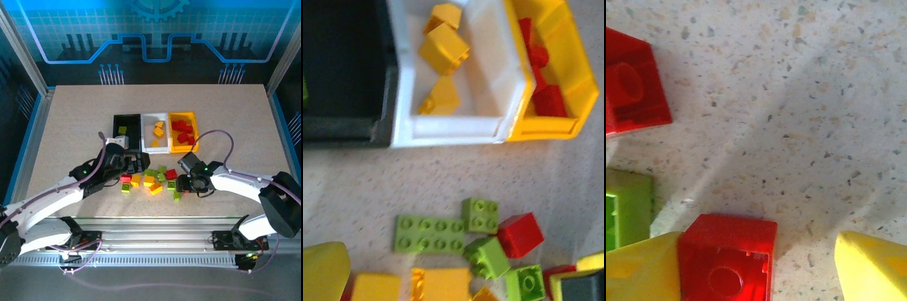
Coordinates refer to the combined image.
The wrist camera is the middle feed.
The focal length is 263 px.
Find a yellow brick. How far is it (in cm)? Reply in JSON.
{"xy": [441, 289], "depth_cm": 20.1}
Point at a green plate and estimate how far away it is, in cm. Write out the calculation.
Pixel: (429, 233)
Edge pixels: (394, 232), (464, 237)
Size in the image = sqrt((464 - 394)^2 + (237 - 232)^2) = 70 px
True size: about 6.4 cm
Distance from the camera = focal length * true size / size in the image = 263 * 6.4 / 70 = 24.0 cm
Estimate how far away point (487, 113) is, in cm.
28.8
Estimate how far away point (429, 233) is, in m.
0.230
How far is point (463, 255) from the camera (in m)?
0.249
